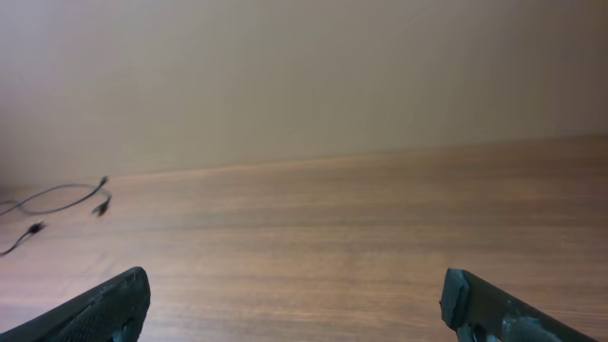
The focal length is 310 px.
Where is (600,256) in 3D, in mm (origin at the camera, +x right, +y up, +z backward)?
(295, -85, -301)

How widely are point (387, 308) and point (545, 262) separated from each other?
16.9cm

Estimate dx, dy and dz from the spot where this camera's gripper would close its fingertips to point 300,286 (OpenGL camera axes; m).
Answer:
(0.000, -0.093, -0.243)

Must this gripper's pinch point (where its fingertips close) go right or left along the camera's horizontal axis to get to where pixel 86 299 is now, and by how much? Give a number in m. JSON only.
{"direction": "left", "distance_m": 0.049}

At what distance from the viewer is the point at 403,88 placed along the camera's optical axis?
21.52 inches

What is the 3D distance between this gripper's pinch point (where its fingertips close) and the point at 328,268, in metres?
0.273

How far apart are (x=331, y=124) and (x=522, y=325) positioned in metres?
0.552

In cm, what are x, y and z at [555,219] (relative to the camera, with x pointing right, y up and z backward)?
(29.7, -5.8, -35.6)

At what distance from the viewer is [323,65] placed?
554 millimetres

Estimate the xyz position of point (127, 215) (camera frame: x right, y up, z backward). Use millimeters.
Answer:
(-321, -83, -567)

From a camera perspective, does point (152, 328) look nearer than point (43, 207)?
Yes

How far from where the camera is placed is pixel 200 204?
1.801 feet

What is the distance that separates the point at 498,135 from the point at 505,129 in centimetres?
1.5

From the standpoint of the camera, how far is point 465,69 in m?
0.514

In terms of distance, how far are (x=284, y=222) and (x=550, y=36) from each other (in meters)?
0.497

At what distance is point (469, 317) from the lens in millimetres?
83

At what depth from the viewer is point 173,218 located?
0.525 m

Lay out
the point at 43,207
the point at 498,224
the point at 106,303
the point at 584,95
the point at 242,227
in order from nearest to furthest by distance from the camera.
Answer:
1. the point at 106,303
2. the point at 498,224
3. the point at 242,227
4. the point at 584,95
5. the point at 43,207

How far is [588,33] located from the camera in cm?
45.9

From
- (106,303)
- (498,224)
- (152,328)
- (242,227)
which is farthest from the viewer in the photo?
(242,227)

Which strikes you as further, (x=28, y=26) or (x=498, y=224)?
(x=28, y=26)

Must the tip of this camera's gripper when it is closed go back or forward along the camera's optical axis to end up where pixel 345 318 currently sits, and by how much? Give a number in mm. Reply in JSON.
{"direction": "forward", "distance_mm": 197}

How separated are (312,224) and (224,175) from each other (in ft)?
0.933

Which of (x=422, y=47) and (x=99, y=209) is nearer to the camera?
(x=422, y=47)

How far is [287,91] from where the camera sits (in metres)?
0.589

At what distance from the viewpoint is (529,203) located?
1.281 ft

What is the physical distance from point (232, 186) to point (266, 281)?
27.6cm
